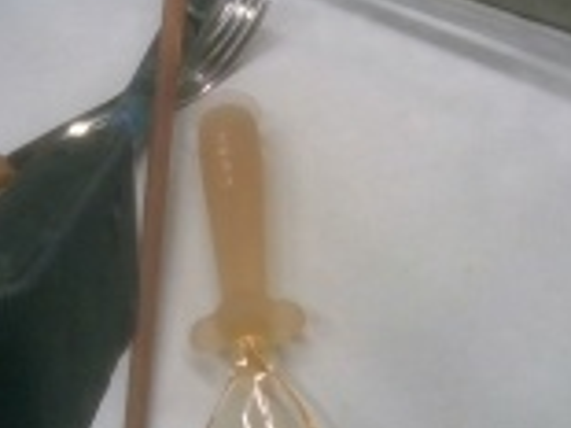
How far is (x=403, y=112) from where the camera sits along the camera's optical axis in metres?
0.238

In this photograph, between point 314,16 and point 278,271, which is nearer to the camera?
point 278,271

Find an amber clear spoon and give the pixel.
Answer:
(252, 293)

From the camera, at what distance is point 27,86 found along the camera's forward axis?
29.0 centimetres

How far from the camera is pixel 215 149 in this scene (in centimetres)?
22.9

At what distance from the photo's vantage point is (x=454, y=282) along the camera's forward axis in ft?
0.648

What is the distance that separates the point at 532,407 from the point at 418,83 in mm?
108

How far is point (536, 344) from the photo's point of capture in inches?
7.17

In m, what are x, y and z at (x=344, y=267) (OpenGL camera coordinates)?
(0.015, -0.013, -0.207)

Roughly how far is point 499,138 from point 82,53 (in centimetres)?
15.9

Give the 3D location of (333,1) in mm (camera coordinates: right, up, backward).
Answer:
(17, 76, -281)

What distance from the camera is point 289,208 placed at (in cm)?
22.4

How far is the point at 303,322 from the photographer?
0.634 feet

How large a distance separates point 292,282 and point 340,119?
5.9 centimetres

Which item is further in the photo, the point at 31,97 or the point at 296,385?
the point at 31,97

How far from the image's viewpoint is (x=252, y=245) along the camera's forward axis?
0.686 feet

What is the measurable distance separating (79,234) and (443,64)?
188mm

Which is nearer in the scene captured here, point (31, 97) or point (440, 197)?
point (440, 197)
